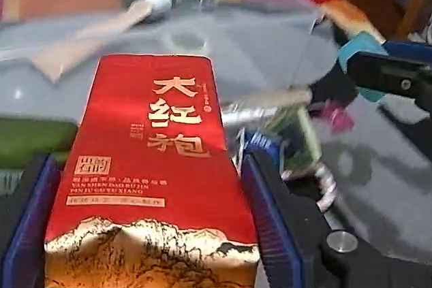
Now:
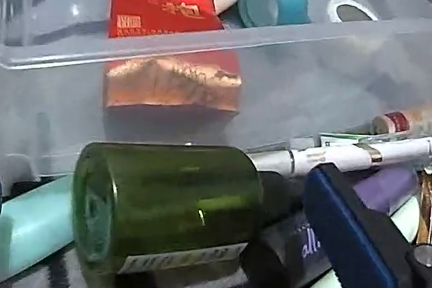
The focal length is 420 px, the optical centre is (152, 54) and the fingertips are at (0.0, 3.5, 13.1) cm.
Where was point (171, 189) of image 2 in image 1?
[17, 129]
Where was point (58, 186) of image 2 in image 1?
out of view
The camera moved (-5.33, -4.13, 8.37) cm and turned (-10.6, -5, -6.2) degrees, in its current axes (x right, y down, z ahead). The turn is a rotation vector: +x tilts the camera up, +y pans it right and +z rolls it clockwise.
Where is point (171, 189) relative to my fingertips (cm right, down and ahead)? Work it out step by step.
In image 1: (17, 129)
Lens distortion: small
Corrected for the turn = (17, 129) rotated by (10.6, 5, 6.2) degrees = (55, 37)
Shift in y = 37 - 189 = -152 px
Pixels from centre = 37 - 54 = -17 px
Depth = (focal length × move down - pixels from centre × move ahead) / shift = (420 × (-4.13) - (-17) × 8.37) / (-152) = (-1734.6 - (-142.29)) / (-152) = -1592.31 / (-152) = 10.5 cm
Right of the camera = (x - centre x) × depth / focal length = (171 - 152) × 10.5 / 420 = 0.5 cm
Down from the camera = (y - centre y) × depth / focal length = (189 - 54) × 10.5 / 420 = 3.4 cm
Offset = (right, down, depth) - fingertips = (0.5, 3.4, 10.5) - (0.0, 3.5, 13.1) = (0.5, -0.1, -2.6) cm
Is that point where the fingertips would close? yes
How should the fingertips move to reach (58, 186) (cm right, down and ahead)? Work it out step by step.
In image 1: out of view, so can't triangulate
Estimated depth ≈ 14.2 cm
Right of the camera ≈ -3.3 cm
Down from the camera ≈ 4.7 cm
Offset = (right, down, depth) - fingertips = (-3.3, 4.7, 14.2) - (0.0, 3.5, 13.1) = (-3.3, 1.2, 1.1) cm
Is that point where the fingertips would close? maybe
